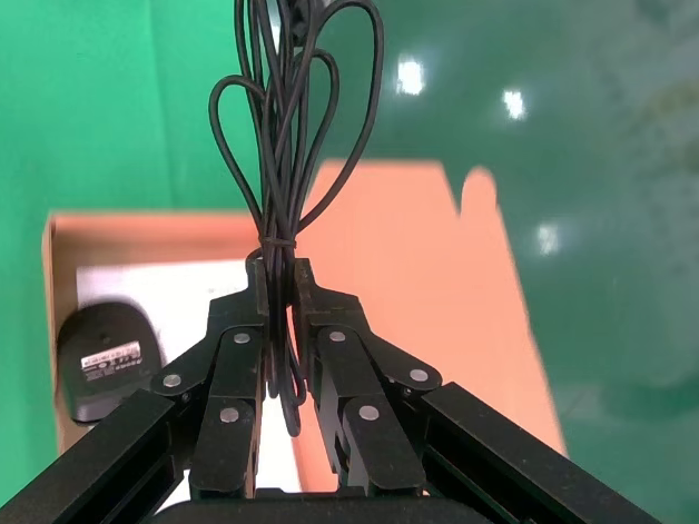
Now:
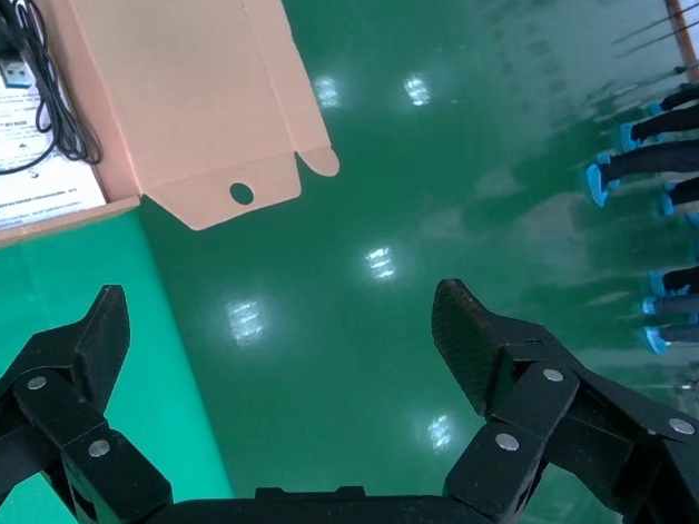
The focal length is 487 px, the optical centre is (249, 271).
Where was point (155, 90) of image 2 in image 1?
hidden
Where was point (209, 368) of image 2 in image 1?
out of view
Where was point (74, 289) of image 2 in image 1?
out of view
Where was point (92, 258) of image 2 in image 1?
out of view
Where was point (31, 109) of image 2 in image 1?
hidden
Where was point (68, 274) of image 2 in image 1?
out of view
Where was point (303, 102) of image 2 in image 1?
hidden
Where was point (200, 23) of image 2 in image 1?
hidden
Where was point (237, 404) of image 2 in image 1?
out of view
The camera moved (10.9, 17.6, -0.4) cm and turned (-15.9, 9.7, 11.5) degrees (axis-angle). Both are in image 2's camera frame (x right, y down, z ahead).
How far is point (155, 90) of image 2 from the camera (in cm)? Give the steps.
In image 1: hidden, so can't triangulate
Depth ≈ 39.7 cm
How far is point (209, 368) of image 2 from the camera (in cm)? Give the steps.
In image 1: out of view, so can't triangulate
Depth ≈ 46.5 cm
